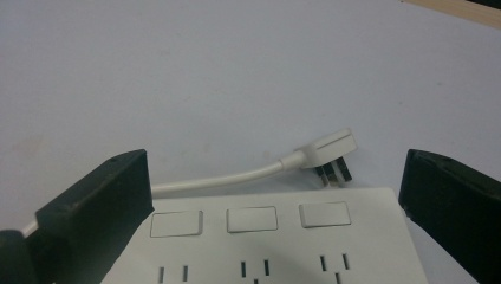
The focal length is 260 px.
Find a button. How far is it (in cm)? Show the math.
Location: (247, 219)
Edges: (227, 221), (275, 218)
Apparent size = sqrt((275 - 227)^2 + (221 - 218)^2) = 48 px
Real size: about 2.8 cm
Depth = focal length * real size / apparent size = 260 * 2.8 / 48 = 15.2 cm
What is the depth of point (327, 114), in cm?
22.7
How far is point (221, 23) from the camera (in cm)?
29.5
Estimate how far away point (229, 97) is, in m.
0.235
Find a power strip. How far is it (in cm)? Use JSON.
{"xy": [319, 237], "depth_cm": 14.6}
